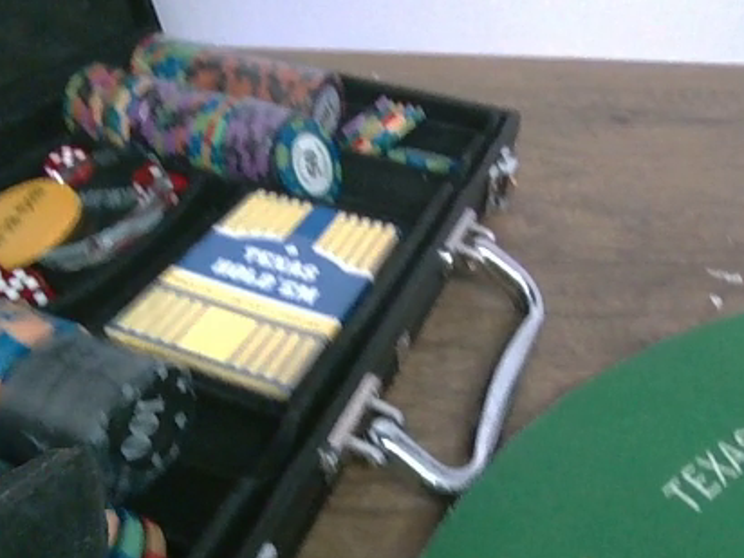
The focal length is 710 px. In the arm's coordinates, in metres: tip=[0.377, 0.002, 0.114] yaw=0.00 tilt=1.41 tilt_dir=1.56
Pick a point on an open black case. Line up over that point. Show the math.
Open black case: at (387, 338)
Going straight down, the gripper lands: below the image
Gap right in the image ≈ -0.008 m
Gap up in the image ≈ 0.103 m
Image right, in the arm's axes = (cos(yaw), sin(yaw)) = (cos(0.00), sin(0.00)) = (1.000, 0.000)
Image up, in the arm's axes = (-sin(yaw), cos(yaw)) = (0.000, 1.000)
Move = gap right × image right + gap up × image up = -0.008 × (1.000, 0.000) + 0.103 × (0.000, 1.000) = (-0.008, 0.103) m
New position = tip + move = (0.377, 0.002) + (-0.008, 0.103) = (0.369, 0.105) m
Distance to move = √((-0.008)² + 0.103²) = 0.103 m
Lined up before moving (within 0.02 m)? 0.103 ≥ 0.02, so no
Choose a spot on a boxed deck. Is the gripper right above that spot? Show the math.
Boxed deck: at (262, 284)
Going straight down, the gripper lands: below the image
Gap right in the image ≈ -0.052 m
Gap up in the image ≈ 0.134 m
Image right, in the arm's axes = (cos(yaw), sin(yaw)) = (cos(0.00), sin(0.00)) = (1.000, 0.000)
Image up, in the arm's axes = (-sin(yaw), cos(yaw)) = (0.000, 1.000)
Move = gap right × image right + gap up × image up = -0.052 × (1.000, 0.000) + 0.134 × (0.000, 1.000) = (-0.052, 0.134) m
New position = tip + move = (0.377, 0.002) + (-0.052, 0.134) = (0.325, 0.136) m
Distance to move = √((-0.052)² + 0.134²) = 0.144 m
Lined up (within 0.02 m)? 0.144 ≥ 0.02, so no
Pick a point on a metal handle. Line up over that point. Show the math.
Metal handle: at (511, 374)
Going straight down, the gripper lands: below the image
Gap right in the image ≈ 0.034 m
Gap up in the image ≈ 0.112 m
Image right, in the arm's axes = (cos(yaw), sin(yaw)) = (cos(0.00), sin(0.00)) = (1.000, 0.000)
Image up, in the arm's axes = (-sin(yaw), cos(yaw)) = (0.000, 1.000)
Move = gap right × image right + gap up × image up = 0.034 × (1.000, 0.000) + 0.112 × (0.000, 1.000) = (0.034, 0.112) m
New position = tip + move = (0.377, 0.002) + (0.034, 0.112) = (0.411, 0.114) m
Distance to move = √(0.034² + 0.112²) = 0.117 m
Lined up before moving (within 0.02 m)? 0.117 ≥ 0.02, so no
